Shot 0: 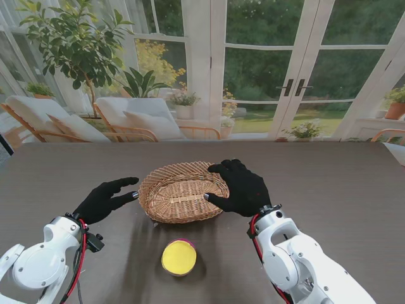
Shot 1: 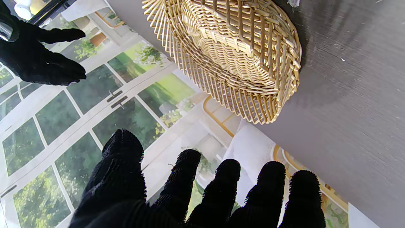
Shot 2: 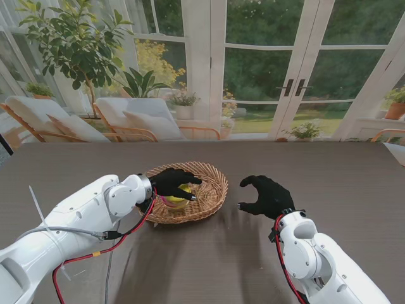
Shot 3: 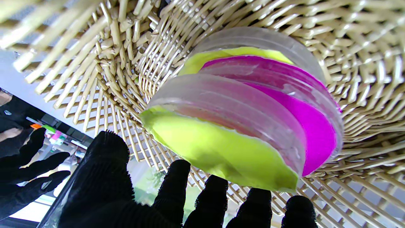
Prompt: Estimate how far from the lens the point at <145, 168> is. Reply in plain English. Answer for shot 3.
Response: Estimated at 745 millimetres.

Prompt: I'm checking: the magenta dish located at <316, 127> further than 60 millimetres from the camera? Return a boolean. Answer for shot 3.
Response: True

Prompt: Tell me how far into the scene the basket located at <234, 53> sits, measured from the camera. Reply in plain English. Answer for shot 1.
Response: The depth is 304 millimetres.

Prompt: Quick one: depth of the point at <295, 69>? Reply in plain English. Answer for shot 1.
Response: I'd estimate 196 millimetres.

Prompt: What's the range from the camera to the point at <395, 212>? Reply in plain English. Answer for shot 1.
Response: 302 millimetres from the camera.

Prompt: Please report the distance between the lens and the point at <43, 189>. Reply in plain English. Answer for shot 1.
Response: It's about 557 millimetres away.

